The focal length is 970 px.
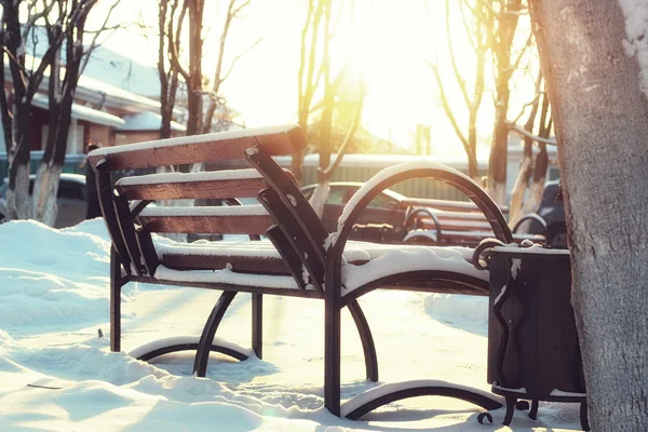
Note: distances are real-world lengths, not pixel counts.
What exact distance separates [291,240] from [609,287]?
121 cm

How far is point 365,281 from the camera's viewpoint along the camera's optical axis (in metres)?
3.30

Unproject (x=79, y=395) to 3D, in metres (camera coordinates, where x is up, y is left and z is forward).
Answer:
(-0.58, 0.78, 3.11)

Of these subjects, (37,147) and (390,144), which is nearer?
(37,147)

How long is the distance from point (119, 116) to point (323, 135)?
25120mm

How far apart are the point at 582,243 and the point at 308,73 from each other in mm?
14850

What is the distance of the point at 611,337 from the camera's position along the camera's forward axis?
238 cm

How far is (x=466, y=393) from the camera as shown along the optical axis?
11.7 ft

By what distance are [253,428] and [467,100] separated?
51.6ft

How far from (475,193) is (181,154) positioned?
1.19m

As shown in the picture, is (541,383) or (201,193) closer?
(541,383)

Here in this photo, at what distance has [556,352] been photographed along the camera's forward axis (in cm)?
323

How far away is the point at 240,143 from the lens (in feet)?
10.9

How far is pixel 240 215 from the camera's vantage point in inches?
145

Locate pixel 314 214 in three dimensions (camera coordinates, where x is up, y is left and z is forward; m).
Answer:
(0.01, 0.03, 3.24)

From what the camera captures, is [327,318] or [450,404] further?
[450,404]

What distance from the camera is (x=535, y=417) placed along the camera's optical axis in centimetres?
360

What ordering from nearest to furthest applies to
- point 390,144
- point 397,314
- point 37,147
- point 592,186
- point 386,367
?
point 592,186
point 386,367
point 397,314
point 37,147
point 390,144

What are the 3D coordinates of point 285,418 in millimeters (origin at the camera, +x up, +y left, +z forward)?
(-656, 124, 3146)

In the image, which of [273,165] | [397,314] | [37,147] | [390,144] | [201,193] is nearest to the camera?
[273,165]

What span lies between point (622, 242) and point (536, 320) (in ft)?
3.08

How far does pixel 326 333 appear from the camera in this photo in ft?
10.6

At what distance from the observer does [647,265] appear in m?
2.33
